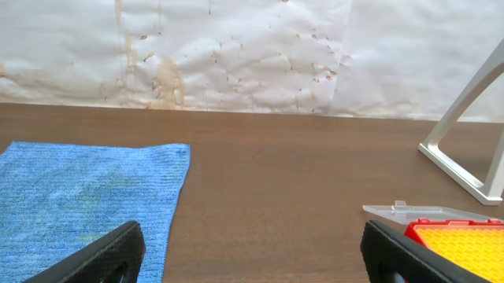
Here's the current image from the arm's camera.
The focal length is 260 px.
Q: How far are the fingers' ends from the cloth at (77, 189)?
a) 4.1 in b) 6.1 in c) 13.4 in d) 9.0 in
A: c
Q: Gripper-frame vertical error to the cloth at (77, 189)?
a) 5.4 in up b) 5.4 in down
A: b
